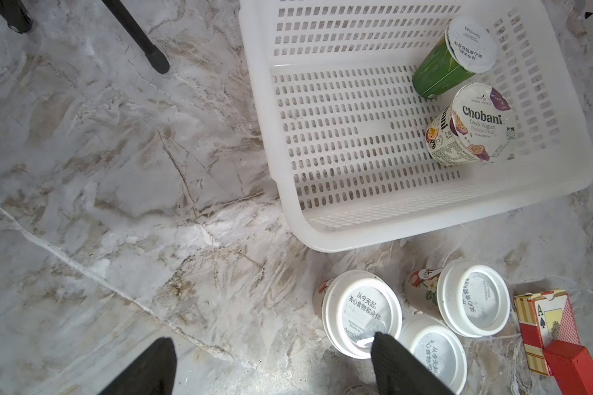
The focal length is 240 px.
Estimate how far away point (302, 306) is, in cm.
27.4
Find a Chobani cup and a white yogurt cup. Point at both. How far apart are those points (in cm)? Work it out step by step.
Chobani cup: at (462, 55), depth ≈ 27.3 cm
White yogurt cup: at (355, 302), depth ≈ 21.4 cm
Offset across the image ≈ 28.1 cm
Depth offset = 27.3 − 21.4 = 5.9 cm
Distance = √(offset across the image² + depth offset²) = √(28.1² + 5.9²) = 28.7 cm
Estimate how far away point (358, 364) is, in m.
0.276
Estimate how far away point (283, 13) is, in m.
0.252
